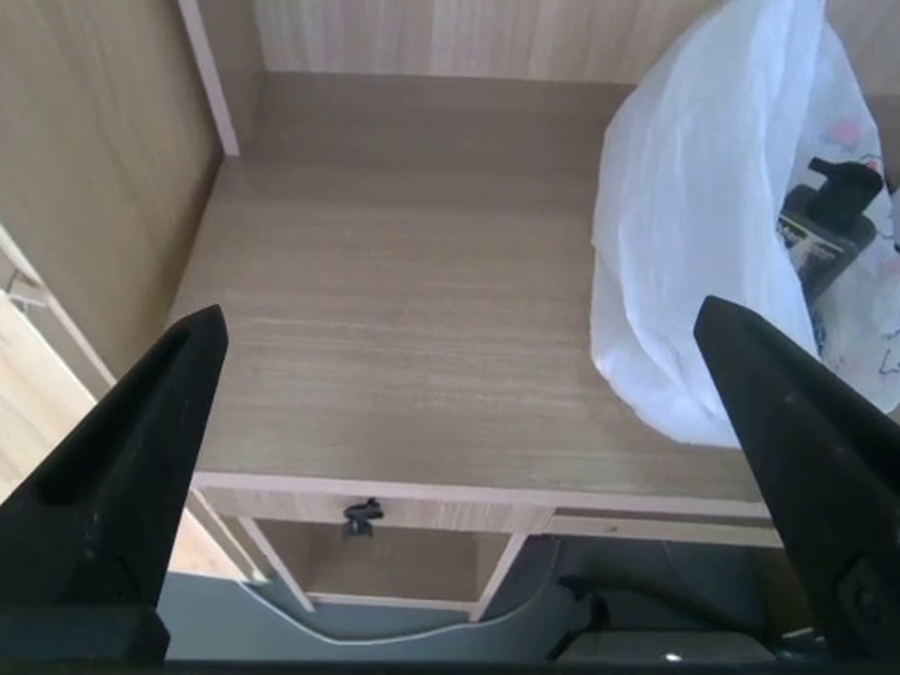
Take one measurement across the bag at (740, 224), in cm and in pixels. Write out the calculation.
Real span ≈ 22.3 cm
Edges: (593, 224), (893, 224)
Apparent span = 893 - 593 = 300 px
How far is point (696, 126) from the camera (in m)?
0.380
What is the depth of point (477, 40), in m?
0.611
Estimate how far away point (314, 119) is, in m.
0.608
